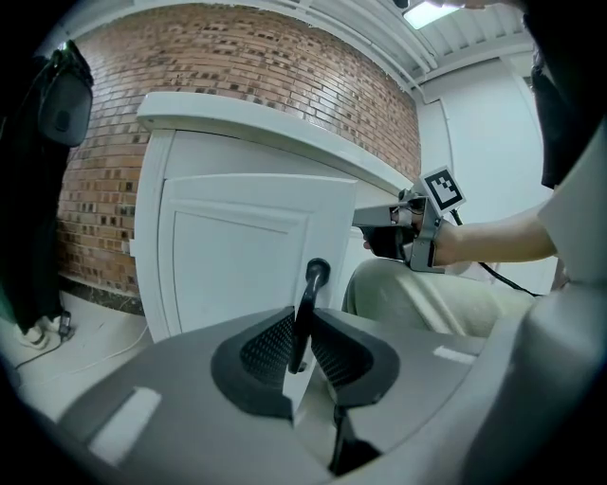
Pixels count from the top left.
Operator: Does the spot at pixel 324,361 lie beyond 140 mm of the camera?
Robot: Nope
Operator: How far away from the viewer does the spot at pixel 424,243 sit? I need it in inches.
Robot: ~7.1 in
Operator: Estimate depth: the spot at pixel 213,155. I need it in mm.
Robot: ~205 mm
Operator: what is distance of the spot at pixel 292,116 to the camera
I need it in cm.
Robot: ~20.1 cm
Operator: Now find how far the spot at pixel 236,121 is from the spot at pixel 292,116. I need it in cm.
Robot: ~9.5 cm
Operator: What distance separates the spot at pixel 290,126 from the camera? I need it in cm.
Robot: ~20.4 cm
